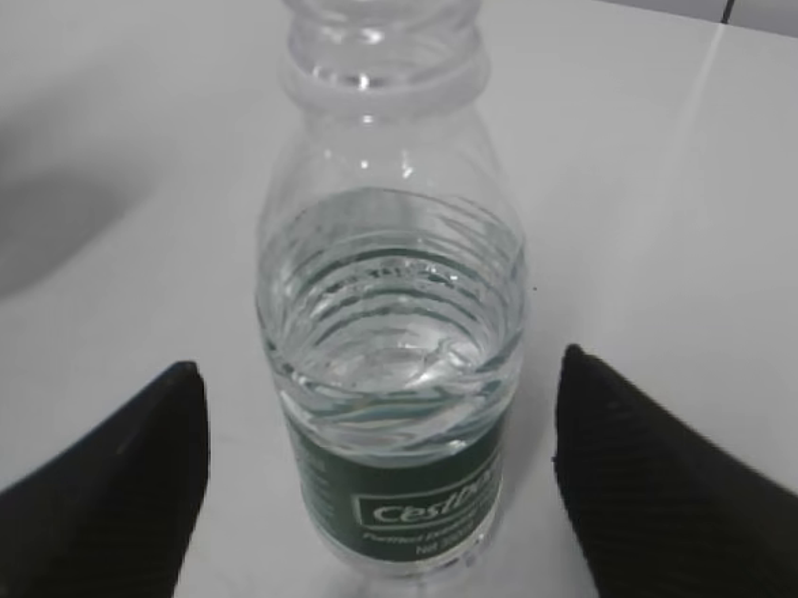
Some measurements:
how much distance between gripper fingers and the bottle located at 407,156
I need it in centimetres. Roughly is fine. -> 24
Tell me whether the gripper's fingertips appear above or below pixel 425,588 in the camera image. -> above
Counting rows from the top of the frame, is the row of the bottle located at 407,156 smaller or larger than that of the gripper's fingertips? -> smaller
